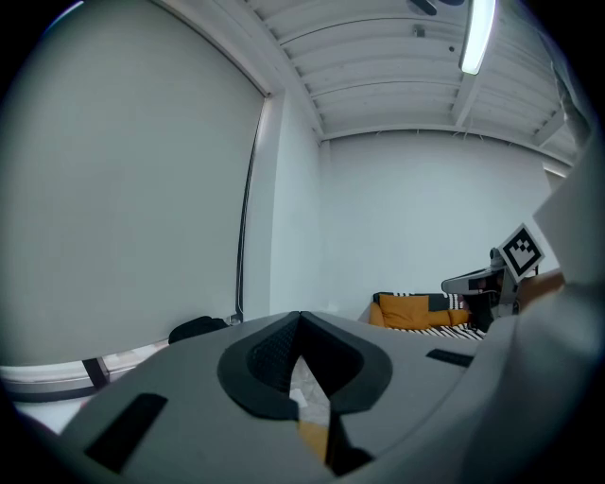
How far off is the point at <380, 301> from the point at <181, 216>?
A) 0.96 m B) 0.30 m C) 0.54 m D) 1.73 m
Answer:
D
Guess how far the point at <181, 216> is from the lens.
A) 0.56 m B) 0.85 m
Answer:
A
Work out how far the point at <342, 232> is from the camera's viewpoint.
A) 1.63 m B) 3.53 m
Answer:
A
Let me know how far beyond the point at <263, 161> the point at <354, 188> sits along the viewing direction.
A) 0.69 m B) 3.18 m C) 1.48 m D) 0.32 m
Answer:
A
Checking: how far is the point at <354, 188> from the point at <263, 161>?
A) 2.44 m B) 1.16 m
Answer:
B
